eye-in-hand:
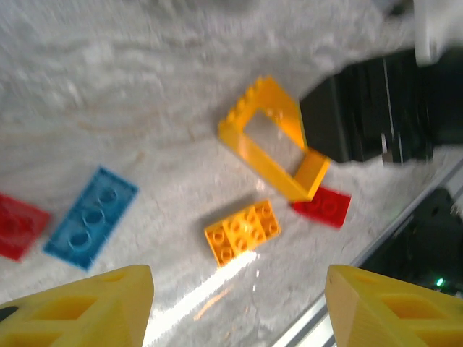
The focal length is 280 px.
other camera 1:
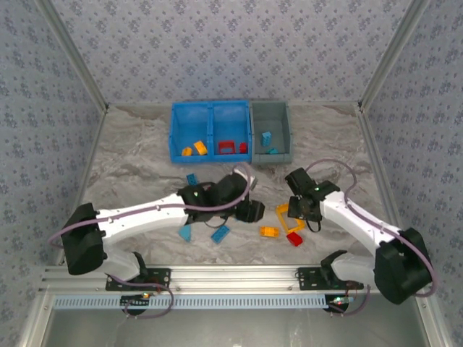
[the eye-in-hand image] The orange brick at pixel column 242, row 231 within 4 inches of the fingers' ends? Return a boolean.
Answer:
False
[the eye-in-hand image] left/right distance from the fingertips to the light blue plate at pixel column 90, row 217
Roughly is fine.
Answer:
Left by 4 inches.
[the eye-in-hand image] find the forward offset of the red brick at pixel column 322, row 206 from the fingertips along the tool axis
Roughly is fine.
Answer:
6 inches.
